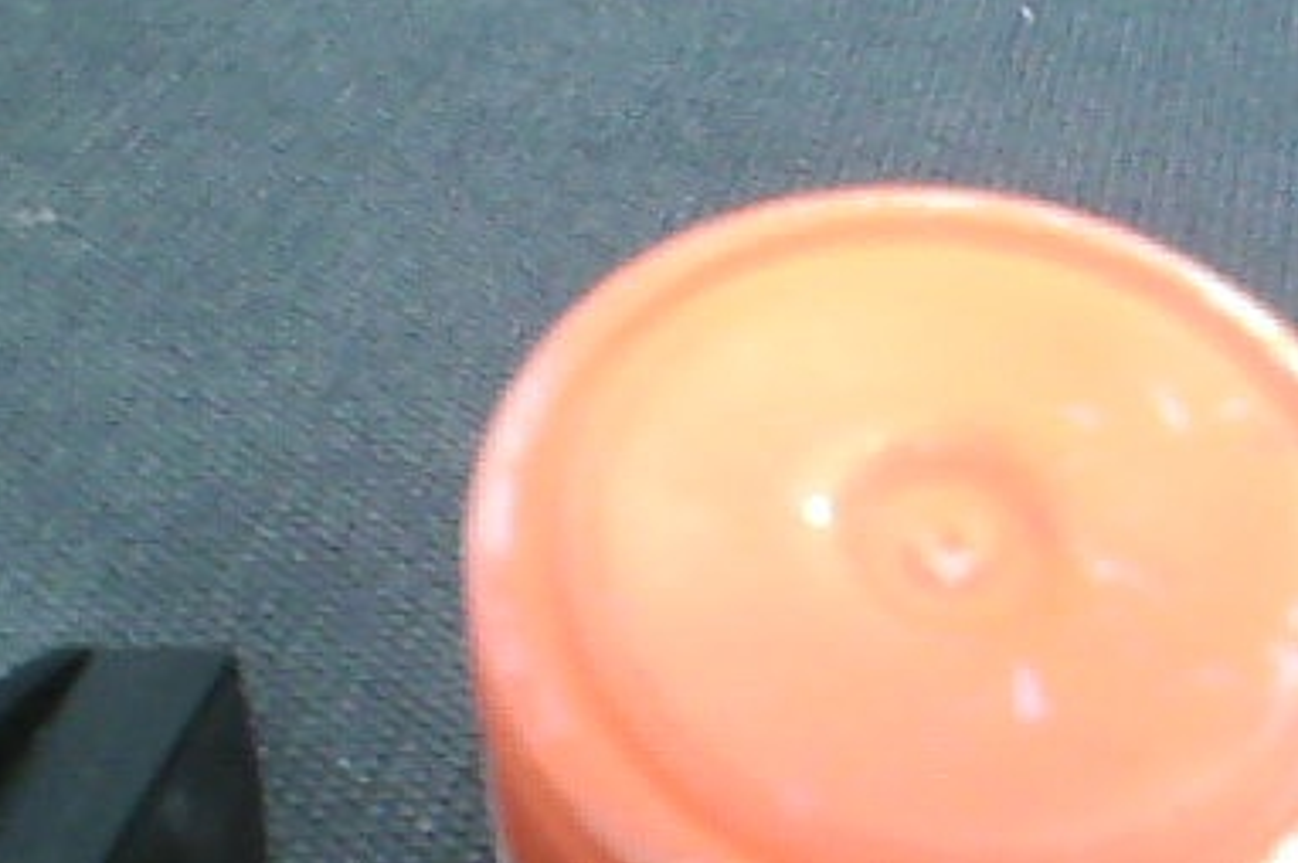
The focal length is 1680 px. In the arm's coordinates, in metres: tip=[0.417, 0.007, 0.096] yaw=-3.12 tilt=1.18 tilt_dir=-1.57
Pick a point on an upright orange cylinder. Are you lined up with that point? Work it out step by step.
Upright orange cylinder: pixel (953, 586)
Where the gripper would land if it went straight down: (842, 691)
Error right in the image ≈ 0.003 m
Error up in the image ≈ -0.019 m, after correcting for the viewing angle (in raw pixels, the point is above the landing spot)
Image right, in the arm's axes = (cos(yaw), sin(yaw)) = (cos(-3.12), sin(-3.12)) = (-1.000, -0.022)
Image up, in the arm's axes = (-sin(yaw), cos(yaw)) = (0.022, -1.000)
Move = error right * image right + error up * image up = 0.003 * (-1.000, -0.022) + (-0.019) * (0.022, -1.000) = (-0.003, 0.019) m
Target = tip + move = (0.417, 0.007) + (-0.003, 0.019) = (0.414, 0.026) m
Length of the move = sqrt((-0.003)^2 + 0.019^2) = 0.019 m
Lined up (within 0.02 m)? 0.019 < 0.02, so yes
